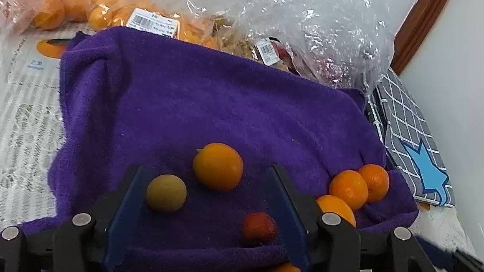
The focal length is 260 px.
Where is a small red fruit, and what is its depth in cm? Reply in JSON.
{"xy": [259, 228], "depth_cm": 14.2}
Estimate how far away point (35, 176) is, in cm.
13.2
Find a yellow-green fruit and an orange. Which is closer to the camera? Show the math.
Yellow-green fruit: at (165, 192), depth ≈ 14.1 cm
Orange: at (218, 165), depth ≈ 16.2 cm
Comparison: 14.1 < 16.2
Closer: yellow-green fruit
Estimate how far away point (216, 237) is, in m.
0.149
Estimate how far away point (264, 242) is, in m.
0.140
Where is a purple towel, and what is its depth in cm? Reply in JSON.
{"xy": [211, 98], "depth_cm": 25.8}
